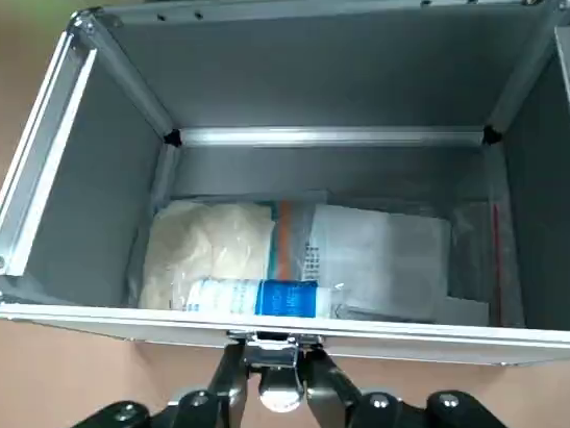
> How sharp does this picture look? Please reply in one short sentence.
It's somewhat soft and low in detail, though the main objects are still easy to make out.
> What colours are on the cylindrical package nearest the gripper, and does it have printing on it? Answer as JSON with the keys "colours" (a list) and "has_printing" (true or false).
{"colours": ["white", "blue"], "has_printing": true}
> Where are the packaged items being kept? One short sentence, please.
They are lying inside an open grey box with metal-edged sides.
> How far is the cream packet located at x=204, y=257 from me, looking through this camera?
The z-distance from the camera to the cream packet located at x=204, y=257 is 261 mm.
